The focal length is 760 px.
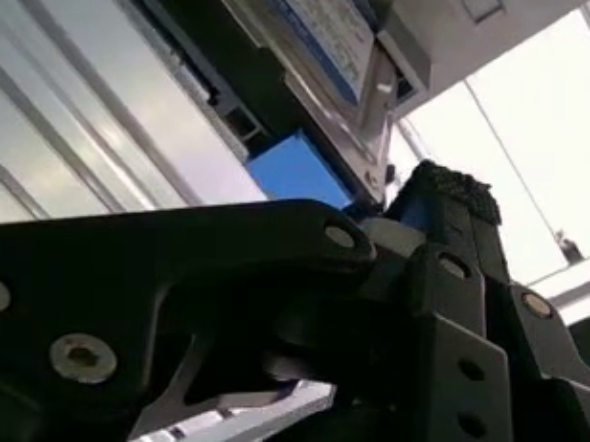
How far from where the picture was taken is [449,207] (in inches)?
5.77

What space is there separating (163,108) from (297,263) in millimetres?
304

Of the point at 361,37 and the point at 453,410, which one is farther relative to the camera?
the point at 361,37

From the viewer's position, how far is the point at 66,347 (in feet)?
0.251

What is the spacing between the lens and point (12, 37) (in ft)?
1.276

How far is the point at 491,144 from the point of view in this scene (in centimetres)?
37.3

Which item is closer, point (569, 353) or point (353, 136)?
point (569, 353)

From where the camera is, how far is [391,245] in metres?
0.129

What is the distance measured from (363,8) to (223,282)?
245mm

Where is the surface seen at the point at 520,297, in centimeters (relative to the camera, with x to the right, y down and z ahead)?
(3.7, 1.3, 12.3)

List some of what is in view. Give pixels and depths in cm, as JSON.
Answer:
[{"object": "disk", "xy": [276, 10], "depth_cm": 23.0}]

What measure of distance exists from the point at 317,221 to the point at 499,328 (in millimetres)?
34

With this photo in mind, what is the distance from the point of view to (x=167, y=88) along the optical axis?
38.9 centimetres

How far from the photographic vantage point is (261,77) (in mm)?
210

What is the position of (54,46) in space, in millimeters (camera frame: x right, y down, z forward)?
(-114, -84, 387)

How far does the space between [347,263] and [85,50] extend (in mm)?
310

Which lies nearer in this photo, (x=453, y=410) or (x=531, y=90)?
(x=453, y=410)

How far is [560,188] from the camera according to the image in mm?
379
